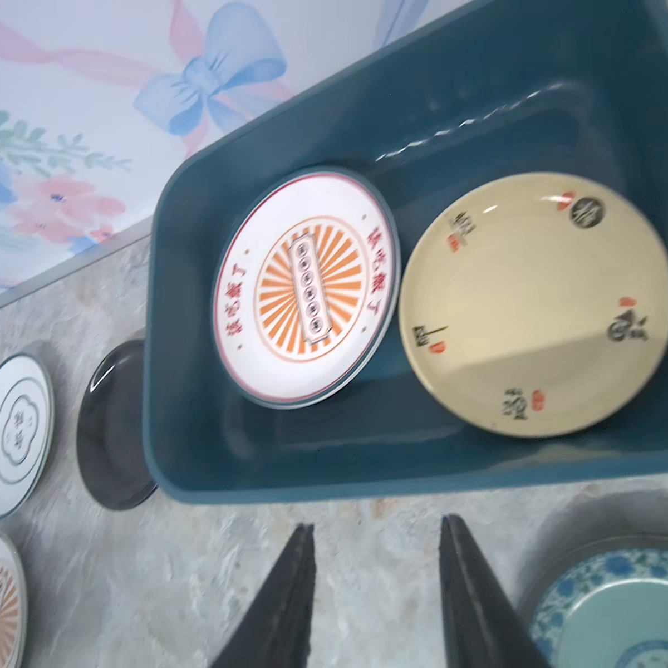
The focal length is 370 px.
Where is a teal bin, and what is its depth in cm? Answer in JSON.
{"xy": [528, 84], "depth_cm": 25.3}
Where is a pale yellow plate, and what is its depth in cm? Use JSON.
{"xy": [536, 309], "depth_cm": 23.7}
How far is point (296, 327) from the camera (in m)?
0.30
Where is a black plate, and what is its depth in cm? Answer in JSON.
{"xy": [116, 476], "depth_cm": 37.2}
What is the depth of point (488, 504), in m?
0.24
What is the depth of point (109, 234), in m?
0.48
